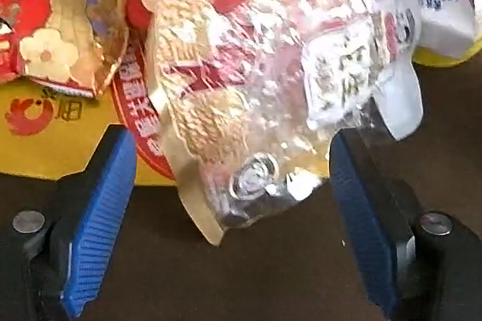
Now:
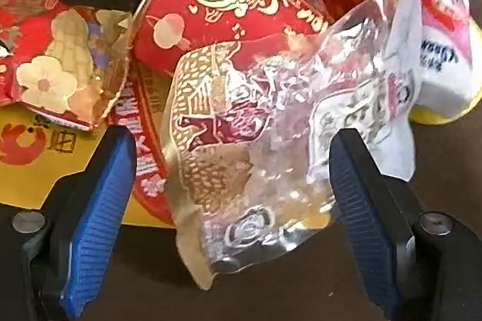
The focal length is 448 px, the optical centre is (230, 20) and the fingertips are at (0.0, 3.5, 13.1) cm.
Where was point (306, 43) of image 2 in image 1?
out of view
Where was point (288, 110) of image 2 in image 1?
[278, 54]
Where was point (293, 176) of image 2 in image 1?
[292, 122]
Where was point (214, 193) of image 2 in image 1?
[212, 142]
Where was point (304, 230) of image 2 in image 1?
[311, 179]
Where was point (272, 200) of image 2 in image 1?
[273, 147]
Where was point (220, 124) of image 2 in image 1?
[208, 70]
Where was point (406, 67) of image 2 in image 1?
[402, 6]
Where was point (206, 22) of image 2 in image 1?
out of view
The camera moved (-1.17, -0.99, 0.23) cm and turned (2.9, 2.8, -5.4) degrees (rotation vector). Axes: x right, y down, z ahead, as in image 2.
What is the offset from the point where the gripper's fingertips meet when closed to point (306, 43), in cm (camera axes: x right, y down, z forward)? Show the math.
In image 1: out of view, so can't triangulate
Estimated depth ≈ 14.2 cm
Right of the camera = (x - centre x) * depth / focal length = (306 - 230) * 14.2 / 448 = 2.4 cm
Down from the camera = (y - centre y) * depth / focal length = (43 - 20) * 14.2 / 448 = 0.7 cm
Offset = (right, down, depth) - fingertips = (2.4, 0.7, 14.2) - (0.0, 3.5, 13.1) = (2.4, -2.8, 1.1) cm
Between the fingers? no
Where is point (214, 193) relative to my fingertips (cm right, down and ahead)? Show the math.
In image 1: (212, 142)
Lens distortion: small
With the camera's turn undone = (212, 142) rotated by (-2.9, -2.8, 5.4) degrees = (177, 164)
Disparity in x = 177 - 214 = -37 px
Pixels from centre = 177 - 230 = -53 px
Depth = (focal length * move right - pixels from centre * move ahead) / disparity = (448 * (-1.17) - (-53) * 0.23) / (-37) = (-524.16 - (-12.19)) / (-37) = -511.97 / (-37) = 13.8 cm
Right of the camera ≈ -0.5 cm
Down from the camera ≈ 5.6 cm
Offset = (right, down, depth) - fingertips = (-0.5, 5.6, 13.8) - (0.0, 3.5, 13.1) = (-0.5, 2.1, 0.7) cm
Between the fingers? no
